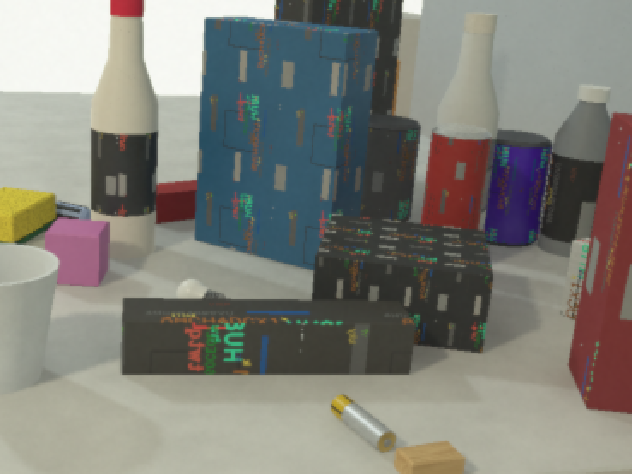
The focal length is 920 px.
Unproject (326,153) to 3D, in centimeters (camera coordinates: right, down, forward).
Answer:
(0.8, -7.3, 80.4)

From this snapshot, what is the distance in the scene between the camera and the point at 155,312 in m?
0.613

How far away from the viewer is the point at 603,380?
61.2 centimetres

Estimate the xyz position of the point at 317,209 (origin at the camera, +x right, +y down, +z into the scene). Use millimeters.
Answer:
(1, -25, 821)

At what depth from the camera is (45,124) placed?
1.387 m

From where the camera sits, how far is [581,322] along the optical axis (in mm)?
655

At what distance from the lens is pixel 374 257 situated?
690 mm

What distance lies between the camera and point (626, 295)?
59.4 cm

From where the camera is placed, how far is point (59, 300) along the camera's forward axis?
0.720 m

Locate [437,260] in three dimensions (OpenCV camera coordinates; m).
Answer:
(0.091, 0.018, 0.695)

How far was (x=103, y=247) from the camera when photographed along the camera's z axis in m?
0.763

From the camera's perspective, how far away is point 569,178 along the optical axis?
0.922 metres
